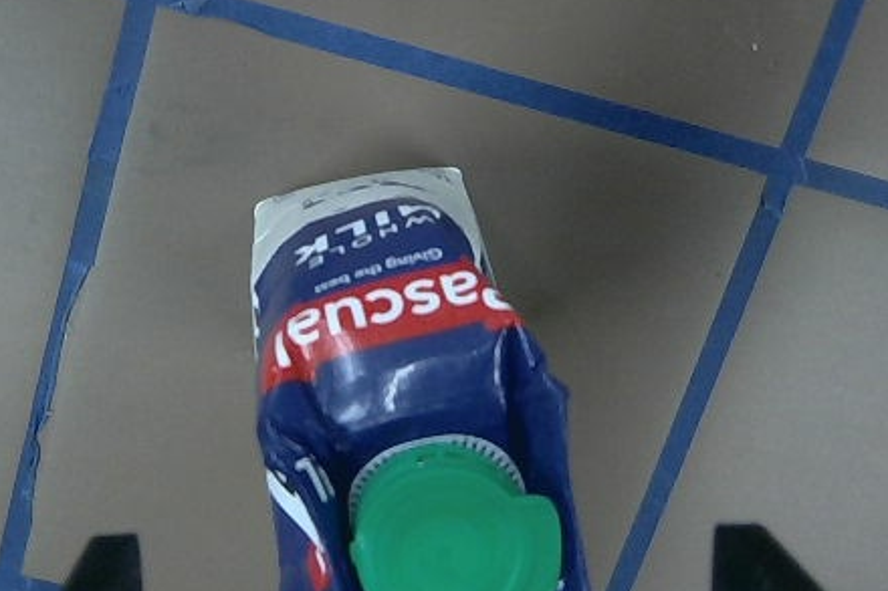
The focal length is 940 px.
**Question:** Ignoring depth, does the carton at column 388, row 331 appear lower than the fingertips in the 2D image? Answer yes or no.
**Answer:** no

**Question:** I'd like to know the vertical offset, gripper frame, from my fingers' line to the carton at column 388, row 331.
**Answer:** up by 35 mm

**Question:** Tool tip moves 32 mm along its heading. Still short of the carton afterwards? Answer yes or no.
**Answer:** no

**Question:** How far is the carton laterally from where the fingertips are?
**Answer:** left by 5 mm

